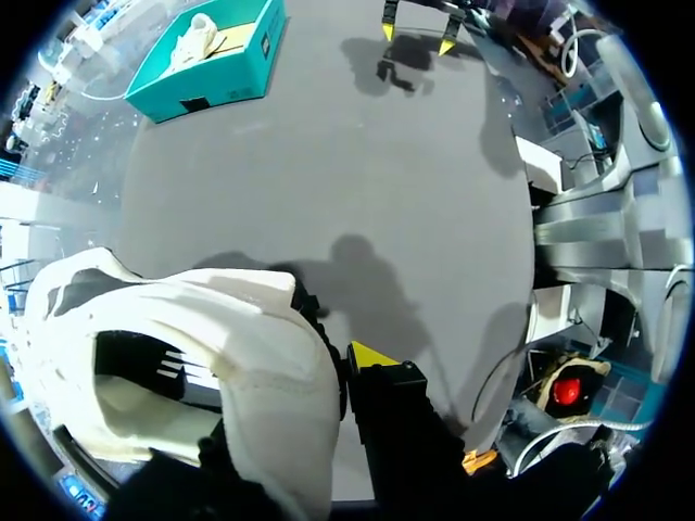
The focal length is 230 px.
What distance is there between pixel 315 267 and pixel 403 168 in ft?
0.773

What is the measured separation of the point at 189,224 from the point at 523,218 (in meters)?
0.704

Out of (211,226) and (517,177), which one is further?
(517,177)

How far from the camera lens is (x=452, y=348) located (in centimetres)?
38.7

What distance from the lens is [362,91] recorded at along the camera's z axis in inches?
14.92

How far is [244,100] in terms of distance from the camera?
36.5 cm

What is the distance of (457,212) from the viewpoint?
15.27 inches

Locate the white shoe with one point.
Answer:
(217,326)

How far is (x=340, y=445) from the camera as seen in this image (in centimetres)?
37.8

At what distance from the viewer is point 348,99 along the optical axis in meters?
0.378

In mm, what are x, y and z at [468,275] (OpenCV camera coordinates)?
(243, 29, 388)

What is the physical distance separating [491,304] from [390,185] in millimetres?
313

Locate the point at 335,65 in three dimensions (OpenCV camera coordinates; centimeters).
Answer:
(-1.2, -43.2, 37.6)

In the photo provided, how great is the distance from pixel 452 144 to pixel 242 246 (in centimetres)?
45.0

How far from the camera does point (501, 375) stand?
39.3 centimetres

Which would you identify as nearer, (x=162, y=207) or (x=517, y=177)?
(x=162, y=207)

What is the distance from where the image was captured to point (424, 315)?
1.260 feet
